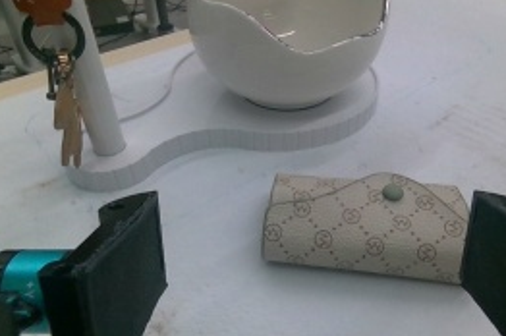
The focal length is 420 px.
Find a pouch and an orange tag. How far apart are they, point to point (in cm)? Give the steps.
Pouch: pixel (365, 228), depth ≈ 20.3 cm
Orange tag: pixel (49, 0), depth ≈ 19.1 cm
Difference across the image ≈ 18.1 cm
Depth difference = 20.3 - 19.1 = 1.2 cm
Distance = √(difference across the image² + depth difference²) = √(18.1² + 1.2²) = 18.1 cm
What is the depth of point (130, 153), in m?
0.266
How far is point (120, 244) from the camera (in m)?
0.080
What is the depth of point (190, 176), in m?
0.272
